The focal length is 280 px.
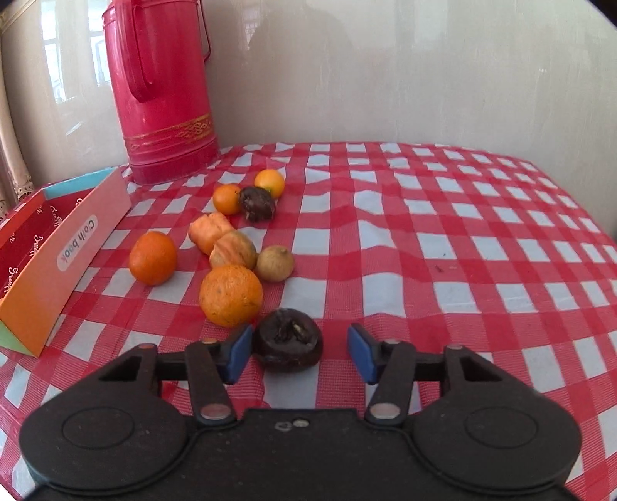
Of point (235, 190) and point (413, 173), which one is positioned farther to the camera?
point (413, 173)

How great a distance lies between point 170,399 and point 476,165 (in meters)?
0.469

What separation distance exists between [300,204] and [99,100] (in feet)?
1.675

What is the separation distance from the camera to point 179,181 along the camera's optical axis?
0.360m

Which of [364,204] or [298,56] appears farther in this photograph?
[298,56]

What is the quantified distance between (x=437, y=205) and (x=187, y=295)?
0.253 metres

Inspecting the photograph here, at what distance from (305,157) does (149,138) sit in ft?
0.724

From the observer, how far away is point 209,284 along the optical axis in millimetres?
162

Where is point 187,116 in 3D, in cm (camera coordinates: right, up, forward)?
(-15.4, 19.8, 33.2)

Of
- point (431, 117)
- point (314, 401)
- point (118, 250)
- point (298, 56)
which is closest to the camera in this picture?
point (314, 401)

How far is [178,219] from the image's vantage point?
0.281 metres

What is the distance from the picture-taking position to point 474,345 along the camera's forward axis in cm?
14.8

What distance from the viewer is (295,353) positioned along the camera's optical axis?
140 mm

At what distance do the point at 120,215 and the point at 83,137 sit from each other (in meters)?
0.387

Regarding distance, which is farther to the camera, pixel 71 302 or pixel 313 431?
pixel 71 302

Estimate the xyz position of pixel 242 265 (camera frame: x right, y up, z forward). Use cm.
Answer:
(-3.8, -0.2, 18.7)

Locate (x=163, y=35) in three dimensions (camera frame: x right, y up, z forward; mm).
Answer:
(-171, 282, 242)

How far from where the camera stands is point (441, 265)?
20.7 cm

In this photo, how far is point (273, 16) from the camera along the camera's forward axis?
0.327 m

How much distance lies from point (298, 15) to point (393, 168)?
0.293 meters

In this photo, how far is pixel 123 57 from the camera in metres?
0.231

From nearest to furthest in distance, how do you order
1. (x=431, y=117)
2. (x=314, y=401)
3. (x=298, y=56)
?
(x=314, y=401) < (x=298, y=56) < (x=431, y=117)

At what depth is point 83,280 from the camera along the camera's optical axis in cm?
21.6
